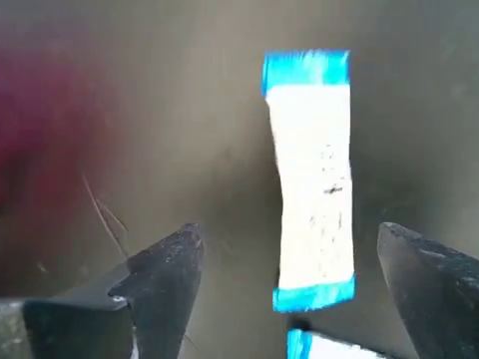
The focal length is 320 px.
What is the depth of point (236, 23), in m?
0.13
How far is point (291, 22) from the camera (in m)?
0.12
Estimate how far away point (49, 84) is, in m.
0.14
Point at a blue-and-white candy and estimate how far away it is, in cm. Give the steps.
Location: (312, 179)
Endpoints: (305, 51), (311, 309)
Span in the image = √((311 - 305)² + (309 - 51)²) = 258 px
True span ≈ 10.5 cm
Depth = focal length × true span / span in the image = 320 × 10.5 / 258 = 13.0 cm
